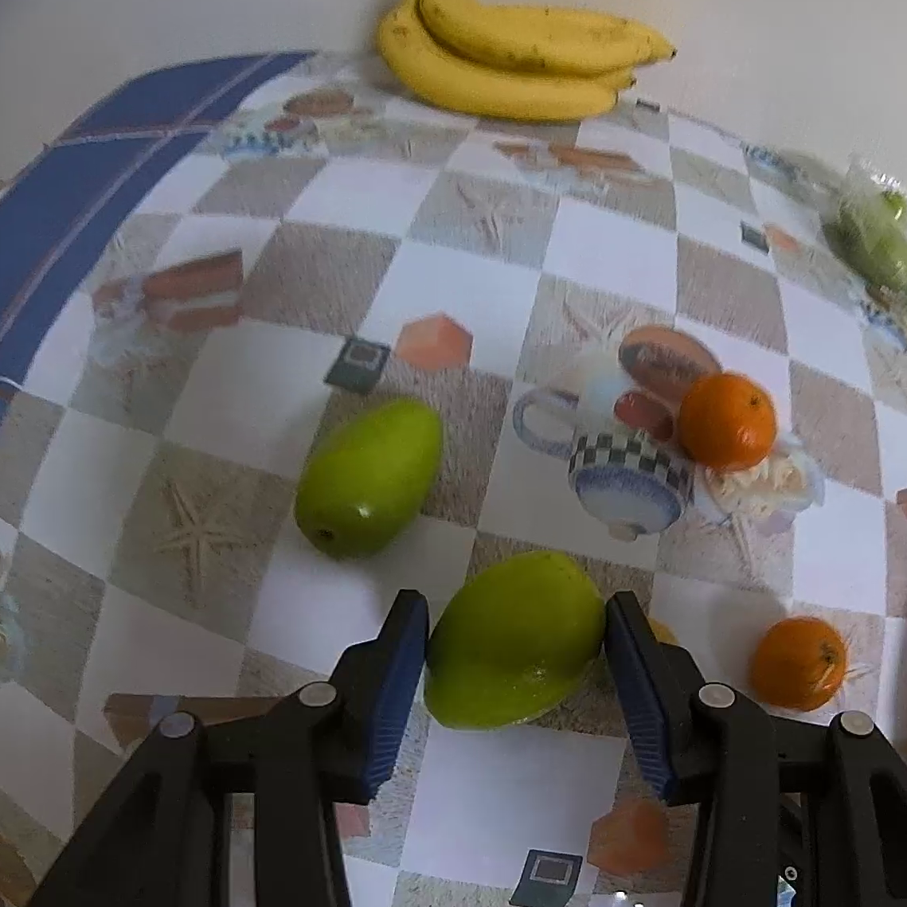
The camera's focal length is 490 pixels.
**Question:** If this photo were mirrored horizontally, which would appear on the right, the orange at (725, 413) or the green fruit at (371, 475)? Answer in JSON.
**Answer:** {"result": "the green fruit"}

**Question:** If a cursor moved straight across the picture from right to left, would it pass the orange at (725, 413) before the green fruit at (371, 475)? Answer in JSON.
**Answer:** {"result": "yes"}

